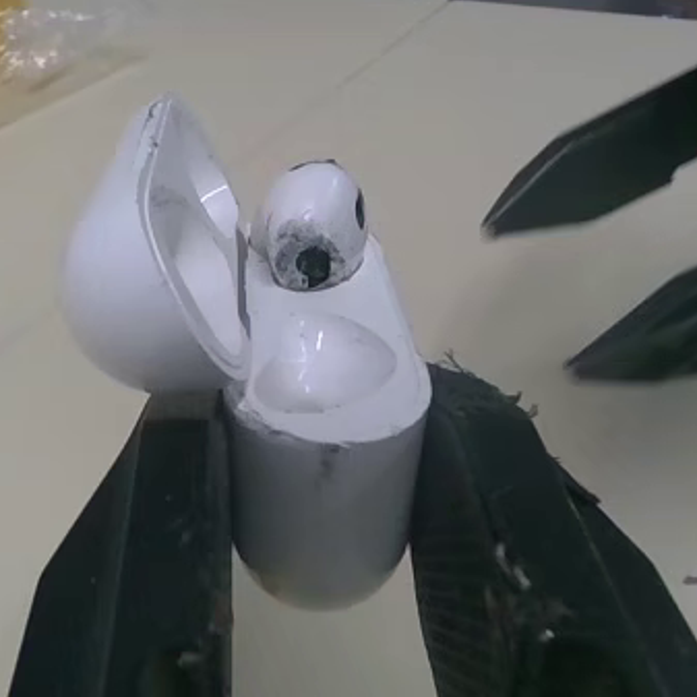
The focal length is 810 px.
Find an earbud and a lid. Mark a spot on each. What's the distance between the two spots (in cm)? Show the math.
Earbud: pixel (311, 228), depth ≈ 9.0 cm
Lid: pixel (154, 259), depth ≈ 7.3 cm
Offset across the image ≈ 1.6 cm
Depth offset = 9.0 - 7.3 = 1.7 cm
Total distance = sqrt(offset across the image^2 + depth offset^2) = sqrt(1.6^2 + 1.7^2) = 2.3 cm
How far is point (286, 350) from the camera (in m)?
0.080
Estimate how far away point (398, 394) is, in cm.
7.6
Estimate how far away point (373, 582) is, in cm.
8.3
